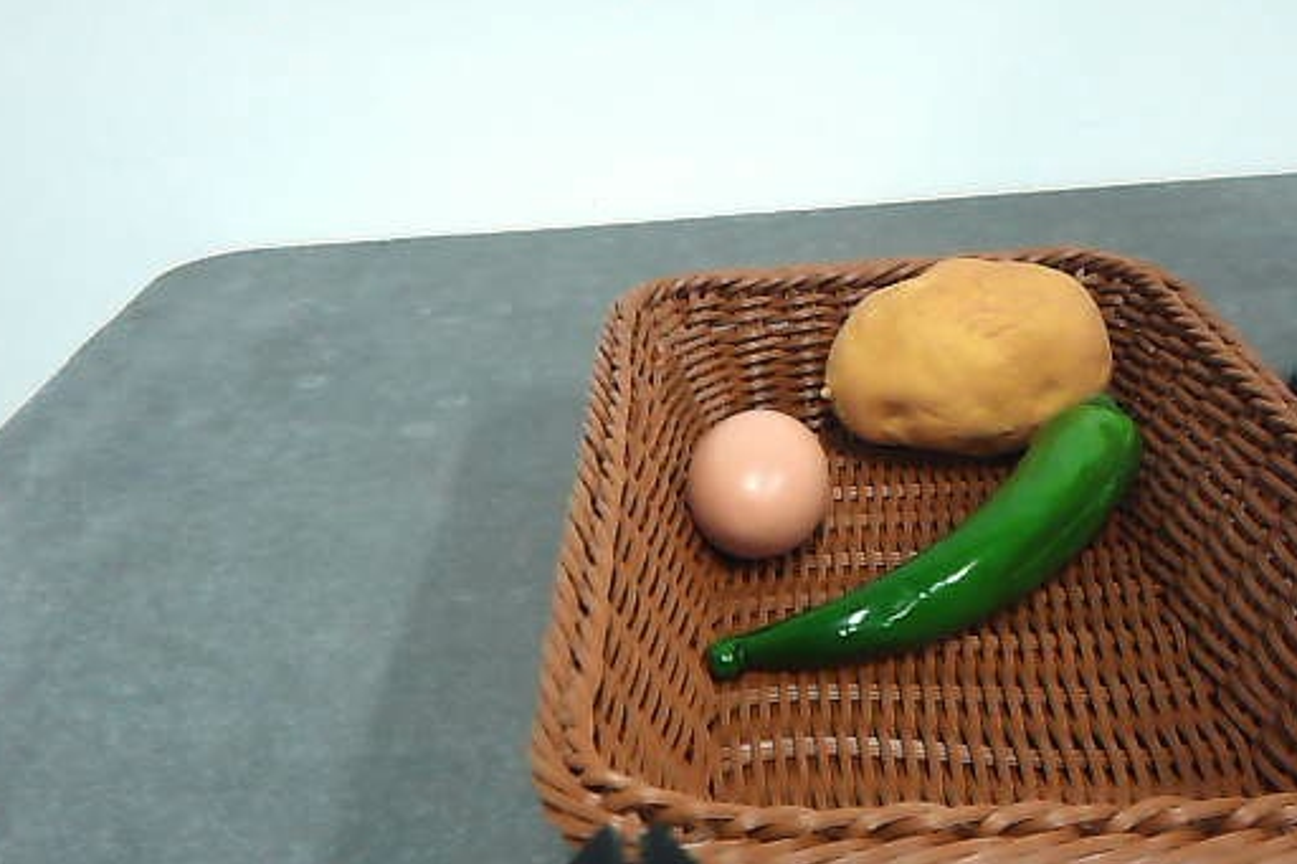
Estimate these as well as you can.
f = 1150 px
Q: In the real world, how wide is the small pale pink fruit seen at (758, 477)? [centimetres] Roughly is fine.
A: Approx. 4 centimetres
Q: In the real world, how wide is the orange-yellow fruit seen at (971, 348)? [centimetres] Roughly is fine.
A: Approx. 6 centimetres
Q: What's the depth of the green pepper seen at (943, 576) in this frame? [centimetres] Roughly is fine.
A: Approx. 31 centimetres
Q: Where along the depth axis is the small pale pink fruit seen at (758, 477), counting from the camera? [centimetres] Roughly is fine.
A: Approx. 34 centimetres
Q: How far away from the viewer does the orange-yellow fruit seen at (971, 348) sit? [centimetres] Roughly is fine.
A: Approx. 36 centimetres
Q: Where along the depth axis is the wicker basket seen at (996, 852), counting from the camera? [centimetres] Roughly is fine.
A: Approx. 19 centimetres
